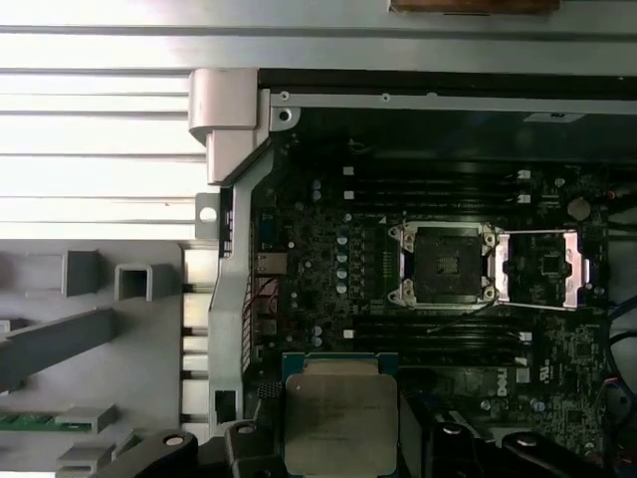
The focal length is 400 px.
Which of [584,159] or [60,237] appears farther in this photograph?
[60,237]

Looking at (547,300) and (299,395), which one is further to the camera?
(547,300)

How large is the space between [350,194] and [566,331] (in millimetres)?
224

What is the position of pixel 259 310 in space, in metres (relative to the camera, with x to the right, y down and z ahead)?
(-0.047, 0.055, 0.323)

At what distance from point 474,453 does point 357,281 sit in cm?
24.2

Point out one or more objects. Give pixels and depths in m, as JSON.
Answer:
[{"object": "cpu", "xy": [340, 423], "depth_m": 0.148}]

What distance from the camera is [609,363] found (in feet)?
1.10

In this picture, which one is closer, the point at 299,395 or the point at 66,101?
the point at 299,395

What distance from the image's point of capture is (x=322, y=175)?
13.32 inches

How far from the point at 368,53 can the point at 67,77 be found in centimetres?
28.3

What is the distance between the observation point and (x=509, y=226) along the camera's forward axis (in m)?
0.34

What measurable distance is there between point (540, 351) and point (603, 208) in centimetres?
13.7

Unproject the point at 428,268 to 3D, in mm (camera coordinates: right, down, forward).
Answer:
(96, 22, 340)

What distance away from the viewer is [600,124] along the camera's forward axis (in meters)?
0.22

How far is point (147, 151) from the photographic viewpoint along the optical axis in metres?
0.36

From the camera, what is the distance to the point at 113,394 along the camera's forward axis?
1.157ft

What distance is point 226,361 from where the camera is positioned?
0.19m

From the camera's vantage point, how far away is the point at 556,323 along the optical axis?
0.34 metres
